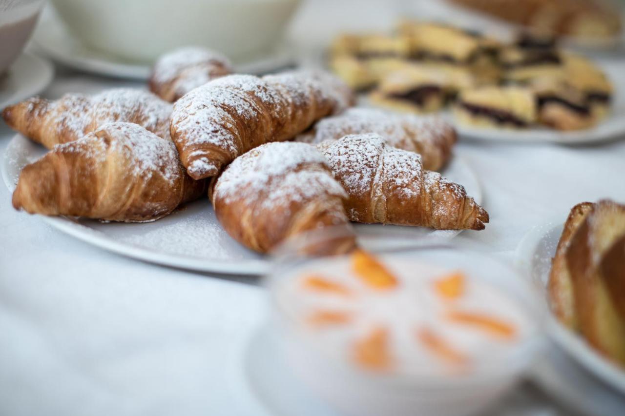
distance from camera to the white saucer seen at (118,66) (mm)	540
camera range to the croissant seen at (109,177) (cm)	39
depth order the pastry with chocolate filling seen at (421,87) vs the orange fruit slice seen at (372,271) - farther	pastry with chocolate filling
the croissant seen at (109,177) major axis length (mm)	82
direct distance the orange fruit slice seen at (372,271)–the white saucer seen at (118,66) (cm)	28
